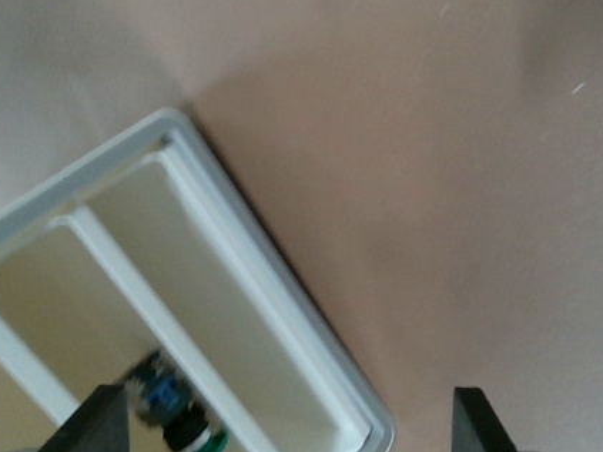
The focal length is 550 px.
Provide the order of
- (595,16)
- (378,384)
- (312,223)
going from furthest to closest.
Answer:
1. (378,384)
2. (312,223)
3. (595,16)

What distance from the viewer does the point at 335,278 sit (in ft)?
1.164

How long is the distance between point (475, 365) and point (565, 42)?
0.196 metres

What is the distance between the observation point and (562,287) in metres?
0.253

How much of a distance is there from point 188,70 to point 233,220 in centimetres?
9.5

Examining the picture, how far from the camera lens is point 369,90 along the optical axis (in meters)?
0.257

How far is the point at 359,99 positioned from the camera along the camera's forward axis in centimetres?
26.4

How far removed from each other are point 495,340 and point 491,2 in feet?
0.590

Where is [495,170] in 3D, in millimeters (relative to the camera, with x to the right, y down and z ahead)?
(86, -25, 240)

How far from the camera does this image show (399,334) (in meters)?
0.347

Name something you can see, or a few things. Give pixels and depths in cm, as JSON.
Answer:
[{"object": "green-capped button", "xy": [193, 448], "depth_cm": 36.0}]

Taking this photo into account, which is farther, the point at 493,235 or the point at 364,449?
the point at 364,449

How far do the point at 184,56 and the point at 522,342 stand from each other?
0.810ft

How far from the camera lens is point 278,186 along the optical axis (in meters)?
0.337

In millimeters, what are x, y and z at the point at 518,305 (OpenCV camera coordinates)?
(110, 40, 276)

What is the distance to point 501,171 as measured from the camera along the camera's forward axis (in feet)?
0.782

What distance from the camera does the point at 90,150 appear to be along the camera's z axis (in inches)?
17.91

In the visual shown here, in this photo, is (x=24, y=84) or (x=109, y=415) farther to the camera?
(x=24, y=84)
